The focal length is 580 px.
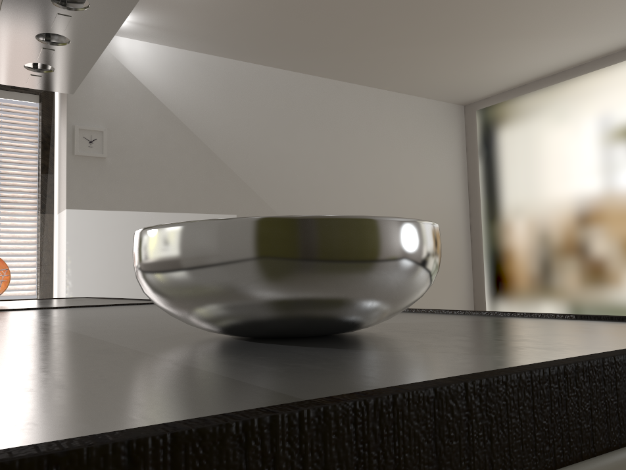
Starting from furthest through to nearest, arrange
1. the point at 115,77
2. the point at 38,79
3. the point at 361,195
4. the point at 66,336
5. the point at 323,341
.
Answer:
the point at 361,195
the point at 115,77
the point at 38,79
the point at 66,336
the point at 323,341

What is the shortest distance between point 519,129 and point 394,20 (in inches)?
71.2

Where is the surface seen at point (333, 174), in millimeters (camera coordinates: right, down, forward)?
(161, -466, 4508)

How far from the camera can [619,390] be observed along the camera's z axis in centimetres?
34

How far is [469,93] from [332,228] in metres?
4.90

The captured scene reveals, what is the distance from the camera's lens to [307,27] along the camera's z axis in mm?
3623

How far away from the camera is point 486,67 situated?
4393 mm

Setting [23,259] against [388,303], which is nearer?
[388,303]

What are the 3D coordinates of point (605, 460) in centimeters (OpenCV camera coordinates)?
(17, 13, 33)

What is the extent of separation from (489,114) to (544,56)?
94cm

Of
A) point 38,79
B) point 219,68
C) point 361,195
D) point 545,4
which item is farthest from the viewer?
point 361,195

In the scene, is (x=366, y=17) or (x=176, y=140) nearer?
(x=366, y=17)

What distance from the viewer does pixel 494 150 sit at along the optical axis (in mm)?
5041

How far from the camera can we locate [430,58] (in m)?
4.18

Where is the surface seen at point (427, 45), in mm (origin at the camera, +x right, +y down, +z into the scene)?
(779, -1288, 3942)

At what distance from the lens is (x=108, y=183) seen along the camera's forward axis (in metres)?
3.58

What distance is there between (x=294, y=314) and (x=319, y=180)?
3.98 m

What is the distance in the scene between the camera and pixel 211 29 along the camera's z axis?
3.63 metres

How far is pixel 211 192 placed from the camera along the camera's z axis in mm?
3947

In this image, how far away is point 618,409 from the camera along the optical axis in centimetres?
34

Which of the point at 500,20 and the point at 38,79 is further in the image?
the point at 500,20

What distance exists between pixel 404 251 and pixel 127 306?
1210mm

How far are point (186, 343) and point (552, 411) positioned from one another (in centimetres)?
33
